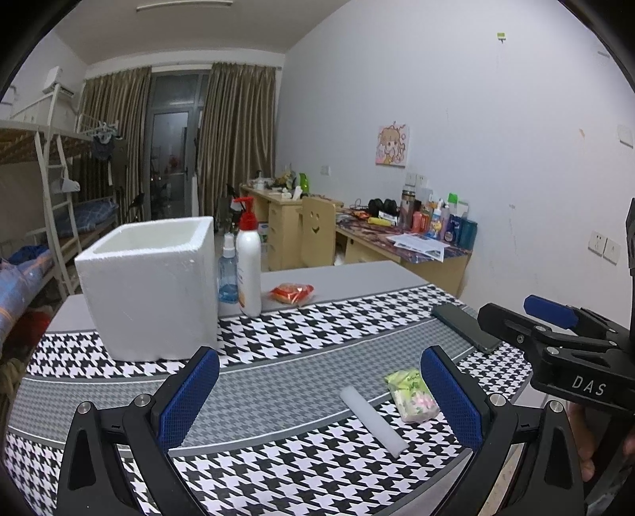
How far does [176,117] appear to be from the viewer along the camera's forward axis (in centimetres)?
265.6

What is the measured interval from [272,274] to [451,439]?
0.490 m

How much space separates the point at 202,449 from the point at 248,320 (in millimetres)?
239

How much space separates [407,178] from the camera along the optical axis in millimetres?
1398

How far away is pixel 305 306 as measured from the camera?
458mm

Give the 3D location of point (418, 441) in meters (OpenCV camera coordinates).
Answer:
(0.111, 0.184, 0.210)

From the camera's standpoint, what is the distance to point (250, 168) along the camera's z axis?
11.198 feet

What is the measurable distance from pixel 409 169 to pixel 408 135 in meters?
0.230

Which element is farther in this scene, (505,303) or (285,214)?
(285,214)

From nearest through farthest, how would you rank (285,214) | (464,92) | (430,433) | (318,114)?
(430,433), (464,92), (285,214), (318,114)

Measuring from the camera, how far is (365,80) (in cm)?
150.6

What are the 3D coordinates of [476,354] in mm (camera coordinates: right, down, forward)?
(280, 138, 354)

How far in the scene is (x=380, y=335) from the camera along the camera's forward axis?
0.397m

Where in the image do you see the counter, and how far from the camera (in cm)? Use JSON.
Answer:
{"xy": [254, 388], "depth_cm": 27.0}

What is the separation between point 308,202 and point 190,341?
116.4 cm

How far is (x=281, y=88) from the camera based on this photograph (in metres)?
2.996

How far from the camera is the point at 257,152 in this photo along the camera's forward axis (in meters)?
3.357

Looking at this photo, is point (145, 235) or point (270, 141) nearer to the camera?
point (145, 235)
